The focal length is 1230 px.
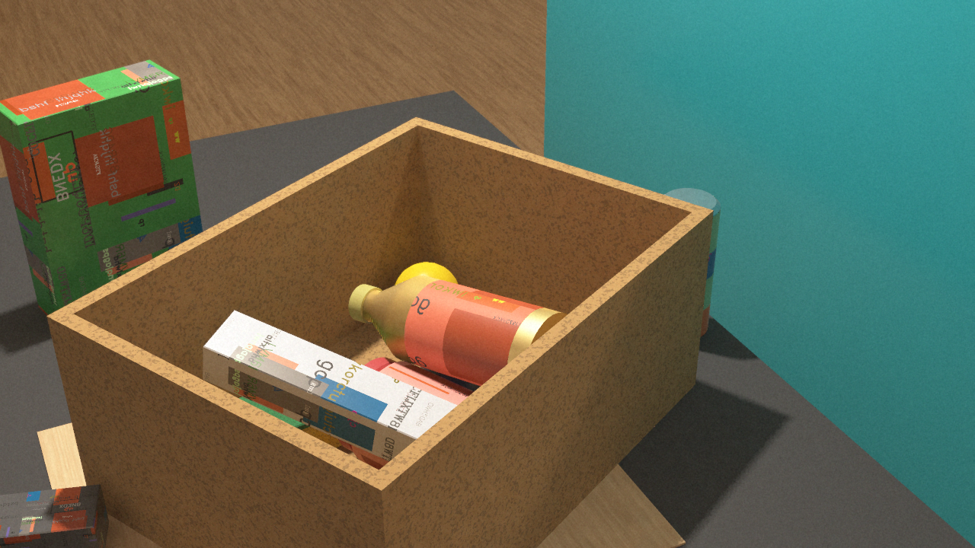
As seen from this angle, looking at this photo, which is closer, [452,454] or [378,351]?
[452,454]

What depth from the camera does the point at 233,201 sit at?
133.7 centimetres

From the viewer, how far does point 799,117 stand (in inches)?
46.46

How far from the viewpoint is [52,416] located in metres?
1.019

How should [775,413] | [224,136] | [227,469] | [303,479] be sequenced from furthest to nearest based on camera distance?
[224,136] → [775,413] → [227,469] → [303,479]

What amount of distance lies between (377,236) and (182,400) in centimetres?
35.5

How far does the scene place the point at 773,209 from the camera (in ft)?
4.113

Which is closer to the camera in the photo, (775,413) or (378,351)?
(775,413)

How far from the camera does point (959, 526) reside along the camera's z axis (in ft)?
3.634

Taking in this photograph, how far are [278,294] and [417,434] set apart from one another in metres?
0.243

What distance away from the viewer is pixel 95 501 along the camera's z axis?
873 millimetres

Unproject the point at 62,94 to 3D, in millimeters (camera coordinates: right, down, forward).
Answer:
(-369, -156, 1062)

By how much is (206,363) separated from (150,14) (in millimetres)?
3188

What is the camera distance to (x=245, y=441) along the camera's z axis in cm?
75.2

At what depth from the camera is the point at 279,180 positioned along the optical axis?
1379mm

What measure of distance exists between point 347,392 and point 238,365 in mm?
78

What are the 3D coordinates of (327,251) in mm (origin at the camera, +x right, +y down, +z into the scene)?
(-137, -19, 1046)
